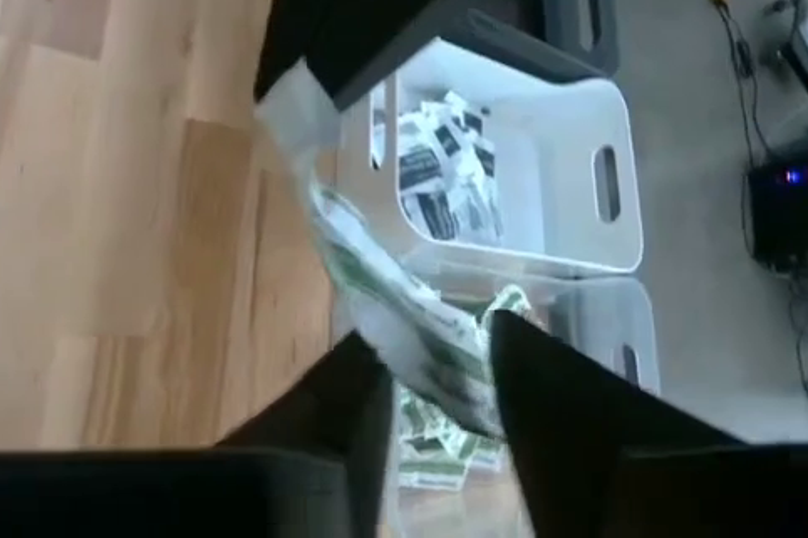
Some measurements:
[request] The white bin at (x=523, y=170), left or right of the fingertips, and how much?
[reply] Right 8.7 cm.
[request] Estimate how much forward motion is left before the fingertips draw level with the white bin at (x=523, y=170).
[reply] ~31.8 cm.
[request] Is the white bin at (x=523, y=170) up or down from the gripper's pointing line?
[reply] Down.
